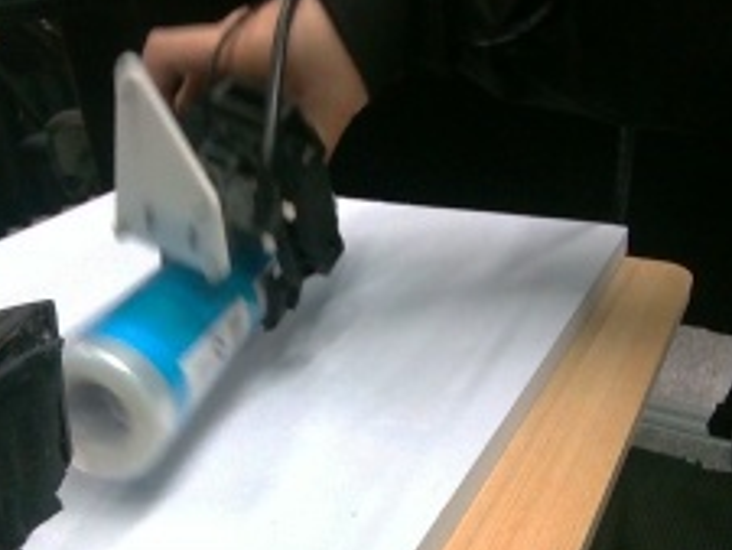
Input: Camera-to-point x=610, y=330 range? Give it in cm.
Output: That's 43.9 cm.
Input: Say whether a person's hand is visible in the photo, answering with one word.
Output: Yes
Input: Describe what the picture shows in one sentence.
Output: A hand in a dark sleeve is near a black device with a pale angled plate, next to a blurred blue and whitish cylinder above a white surface on a light wooden board.
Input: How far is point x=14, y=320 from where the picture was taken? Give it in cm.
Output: I'd say 8.2 cm.
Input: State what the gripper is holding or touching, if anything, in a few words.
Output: A blue and whitish cylinder
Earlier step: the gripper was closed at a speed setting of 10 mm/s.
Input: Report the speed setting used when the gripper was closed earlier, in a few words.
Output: 10 mm/s
